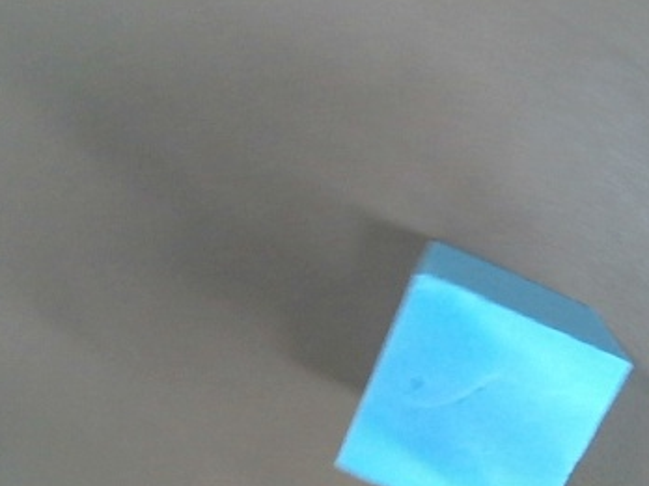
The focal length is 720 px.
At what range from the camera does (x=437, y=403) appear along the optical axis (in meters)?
0.186

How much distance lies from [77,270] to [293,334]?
82 millimetres

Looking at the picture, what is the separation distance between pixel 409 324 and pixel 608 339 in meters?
0.063

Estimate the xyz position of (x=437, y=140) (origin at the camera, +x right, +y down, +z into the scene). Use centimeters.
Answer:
(3.7, -3.3, 23.5)

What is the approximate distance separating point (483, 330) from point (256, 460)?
122mm

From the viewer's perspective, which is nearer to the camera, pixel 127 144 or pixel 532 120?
pixel 532 120

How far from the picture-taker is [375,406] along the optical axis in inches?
7.47

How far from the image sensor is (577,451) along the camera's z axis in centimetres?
18.0

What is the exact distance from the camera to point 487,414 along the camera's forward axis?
18.4cm

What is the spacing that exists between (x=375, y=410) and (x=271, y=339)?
7.5 cm

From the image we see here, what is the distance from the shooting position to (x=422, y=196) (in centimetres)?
23.9

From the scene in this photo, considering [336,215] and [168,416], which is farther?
[168,416]

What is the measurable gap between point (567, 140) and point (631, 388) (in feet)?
0.283

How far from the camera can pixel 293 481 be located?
0.264 metres

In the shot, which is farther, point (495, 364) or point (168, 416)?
point (168, 416)

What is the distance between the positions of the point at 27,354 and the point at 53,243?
0.045 meters

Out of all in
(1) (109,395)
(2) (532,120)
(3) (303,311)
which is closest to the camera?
(2) (532,120)

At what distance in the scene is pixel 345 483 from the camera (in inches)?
10.22

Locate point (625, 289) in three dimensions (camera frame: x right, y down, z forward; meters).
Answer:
(0.099, 0.015, 0.229)

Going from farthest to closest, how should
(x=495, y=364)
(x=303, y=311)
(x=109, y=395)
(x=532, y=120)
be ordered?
(x=109, y=395), (x=303, y=311), (x=532, y=120), (x=495, y=364)

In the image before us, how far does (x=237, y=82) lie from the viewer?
0.245 meters

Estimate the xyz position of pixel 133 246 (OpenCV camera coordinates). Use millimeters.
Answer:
(-67, 2, 262)

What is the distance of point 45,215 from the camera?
0.266 meters
